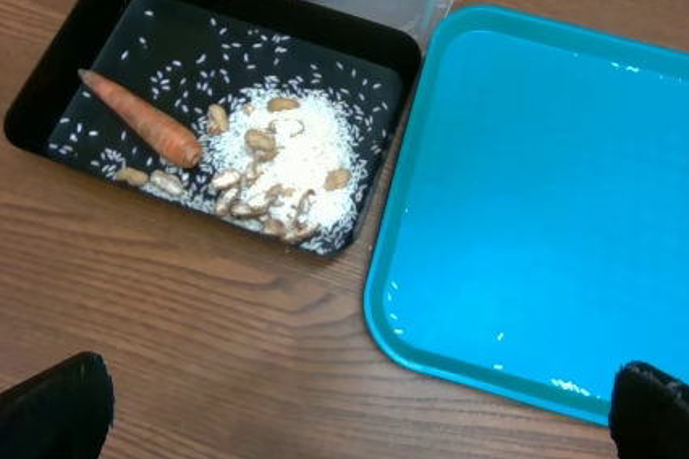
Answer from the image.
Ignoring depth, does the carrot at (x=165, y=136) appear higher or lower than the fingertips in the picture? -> higher
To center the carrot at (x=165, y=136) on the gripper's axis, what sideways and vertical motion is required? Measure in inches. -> 5.8 to the left / 2.3 down
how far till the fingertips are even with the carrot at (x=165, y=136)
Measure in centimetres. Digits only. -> 30.1
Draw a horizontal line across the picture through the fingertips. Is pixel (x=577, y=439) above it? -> no
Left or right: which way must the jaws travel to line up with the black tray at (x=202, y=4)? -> left
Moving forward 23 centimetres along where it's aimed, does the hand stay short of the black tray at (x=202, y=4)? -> yes
